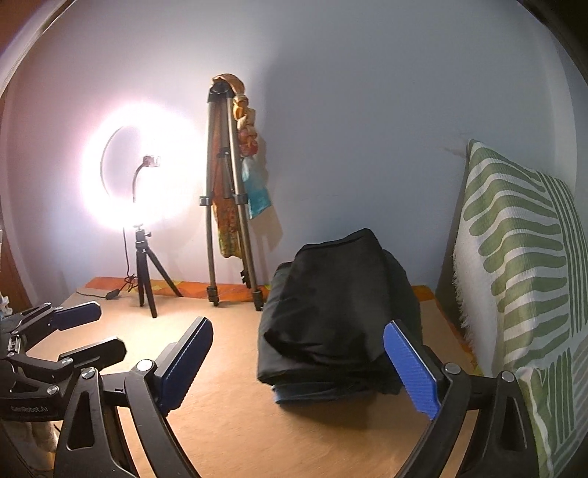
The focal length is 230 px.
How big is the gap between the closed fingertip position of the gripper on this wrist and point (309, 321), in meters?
0.152

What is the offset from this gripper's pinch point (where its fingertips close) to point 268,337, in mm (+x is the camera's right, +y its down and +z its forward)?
(-35, 67, 131)

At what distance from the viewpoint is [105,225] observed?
468 mm

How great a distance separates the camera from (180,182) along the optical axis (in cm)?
44.6

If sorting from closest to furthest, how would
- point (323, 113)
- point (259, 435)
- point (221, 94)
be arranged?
point (259, 435) → point (221, 94) → point (323, 113)

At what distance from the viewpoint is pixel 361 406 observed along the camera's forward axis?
0.264 metres

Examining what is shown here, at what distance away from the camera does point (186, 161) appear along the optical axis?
42.8 cm

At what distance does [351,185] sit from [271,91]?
264mm

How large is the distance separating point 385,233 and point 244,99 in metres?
0.413

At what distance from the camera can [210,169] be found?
0.373 metres

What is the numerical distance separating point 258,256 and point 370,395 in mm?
386

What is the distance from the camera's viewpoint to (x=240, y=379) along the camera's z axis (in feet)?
1.007

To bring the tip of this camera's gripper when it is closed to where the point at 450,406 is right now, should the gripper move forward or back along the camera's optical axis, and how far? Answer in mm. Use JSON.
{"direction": "back", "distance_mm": 84}

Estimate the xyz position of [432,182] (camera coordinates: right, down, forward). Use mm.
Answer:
(327, -164, 458)

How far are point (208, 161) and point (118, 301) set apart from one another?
44.5 centimetres

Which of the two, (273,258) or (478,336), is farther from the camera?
(273,258)

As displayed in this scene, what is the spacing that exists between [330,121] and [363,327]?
1.280 ft

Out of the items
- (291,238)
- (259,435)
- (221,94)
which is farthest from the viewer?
(291,238)

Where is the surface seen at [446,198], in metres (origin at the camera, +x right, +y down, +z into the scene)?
(0.373, -0.131, 0.465)

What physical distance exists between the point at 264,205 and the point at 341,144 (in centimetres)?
20.9

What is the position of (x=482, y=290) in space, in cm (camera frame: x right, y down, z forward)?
(38.5, 8.1, 34.7)

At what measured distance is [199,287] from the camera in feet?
1.773

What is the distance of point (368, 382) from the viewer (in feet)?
0.844

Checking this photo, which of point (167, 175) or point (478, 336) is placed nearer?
point (478, 336)

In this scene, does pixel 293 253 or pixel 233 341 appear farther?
pixel 293 253

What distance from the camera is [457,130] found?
39.5cm

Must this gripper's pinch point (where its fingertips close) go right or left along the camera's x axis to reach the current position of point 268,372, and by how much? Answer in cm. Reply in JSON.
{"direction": "left", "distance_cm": 3.6}
